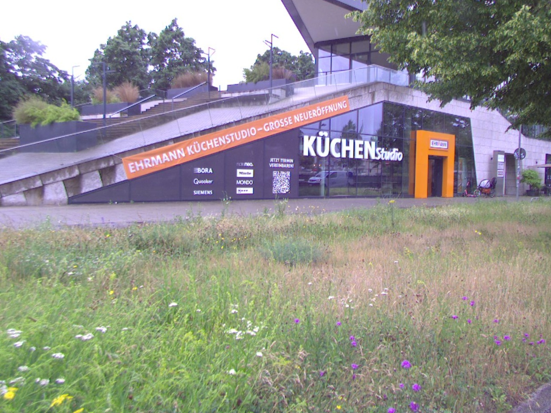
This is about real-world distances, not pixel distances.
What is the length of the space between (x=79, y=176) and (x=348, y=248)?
1163 cm

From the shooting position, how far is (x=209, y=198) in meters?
18.6

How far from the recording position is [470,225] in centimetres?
1074

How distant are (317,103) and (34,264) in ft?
60.0

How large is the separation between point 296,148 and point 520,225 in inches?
462

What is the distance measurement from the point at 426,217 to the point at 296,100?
11.5 meters

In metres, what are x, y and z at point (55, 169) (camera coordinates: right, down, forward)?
(-7.43, -1.20, 15.22)

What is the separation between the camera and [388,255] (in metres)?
6.81

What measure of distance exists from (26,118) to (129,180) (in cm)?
659

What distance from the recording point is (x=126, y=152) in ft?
54.1

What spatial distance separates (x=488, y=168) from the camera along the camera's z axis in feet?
107

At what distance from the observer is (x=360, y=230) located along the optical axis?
9.41 m

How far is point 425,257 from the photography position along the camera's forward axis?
6.35 metres

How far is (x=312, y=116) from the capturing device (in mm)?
21431

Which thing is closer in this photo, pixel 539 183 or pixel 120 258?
pixel 120 258

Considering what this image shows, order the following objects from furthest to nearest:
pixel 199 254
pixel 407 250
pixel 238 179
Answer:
pixel 238 179
pixel 407 250
pixel 199 254

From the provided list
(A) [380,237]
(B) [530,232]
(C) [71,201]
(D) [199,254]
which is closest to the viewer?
(D) [199,254]

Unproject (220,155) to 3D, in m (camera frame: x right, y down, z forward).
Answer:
(-2.32, -2.10, 18.75)

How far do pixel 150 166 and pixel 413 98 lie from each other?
54.3ft

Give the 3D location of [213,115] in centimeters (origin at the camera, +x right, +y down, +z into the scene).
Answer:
(-299, -418, 2121)

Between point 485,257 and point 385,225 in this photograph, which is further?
point 385,225

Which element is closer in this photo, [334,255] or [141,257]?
[141,257]

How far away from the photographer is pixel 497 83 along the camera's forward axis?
9350 millimetres
